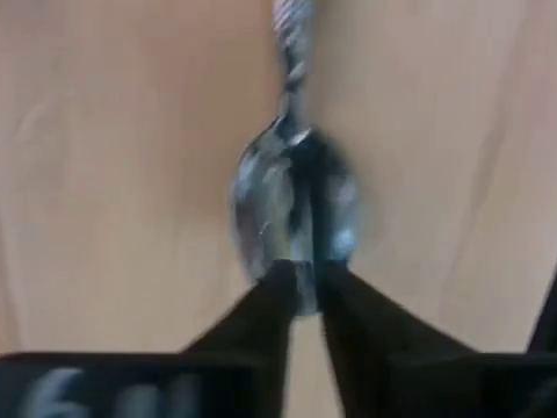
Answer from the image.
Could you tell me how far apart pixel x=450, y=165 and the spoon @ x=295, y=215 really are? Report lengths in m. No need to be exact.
0.07 m
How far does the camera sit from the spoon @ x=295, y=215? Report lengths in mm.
122 mm
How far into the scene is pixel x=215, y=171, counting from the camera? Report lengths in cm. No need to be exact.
13 cm
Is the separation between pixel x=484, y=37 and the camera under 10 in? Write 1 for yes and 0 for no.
1
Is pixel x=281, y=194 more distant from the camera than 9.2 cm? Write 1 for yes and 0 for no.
1
